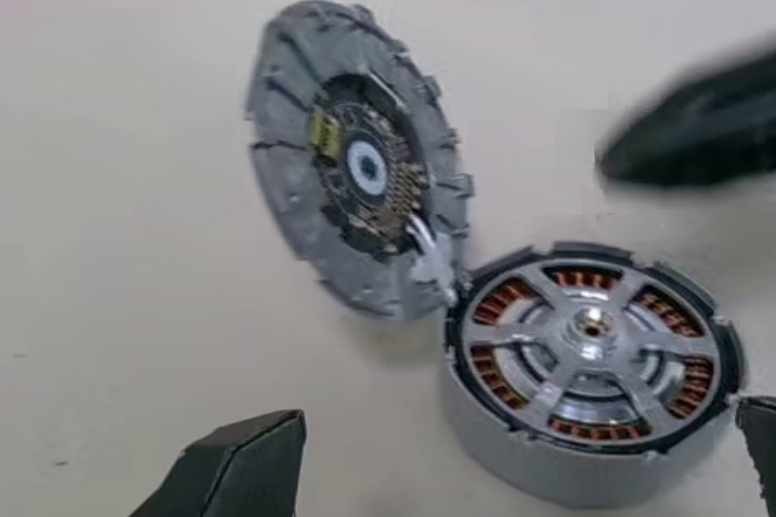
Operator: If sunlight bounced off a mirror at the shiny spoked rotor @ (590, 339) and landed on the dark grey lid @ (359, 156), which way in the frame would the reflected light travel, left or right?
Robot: left
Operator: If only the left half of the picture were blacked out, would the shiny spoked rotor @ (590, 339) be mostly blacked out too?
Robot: no
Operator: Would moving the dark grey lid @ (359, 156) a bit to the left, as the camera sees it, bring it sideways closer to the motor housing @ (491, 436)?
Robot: no
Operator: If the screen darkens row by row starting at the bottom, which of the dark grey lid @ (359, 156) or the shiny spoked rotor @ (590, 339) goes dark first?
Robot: the shiny spoked rotor
